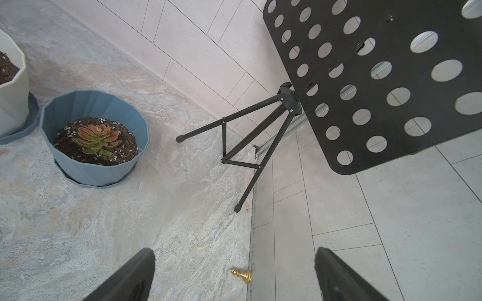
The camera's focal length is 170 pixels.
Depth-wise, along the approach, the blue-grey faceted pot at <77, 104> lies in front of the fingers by 234 millimetres.
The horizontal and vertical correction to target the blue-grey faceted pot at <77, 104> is 270 millimetres left and 38 millimetres up.
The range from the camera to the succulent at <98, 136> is 292 millimetres.
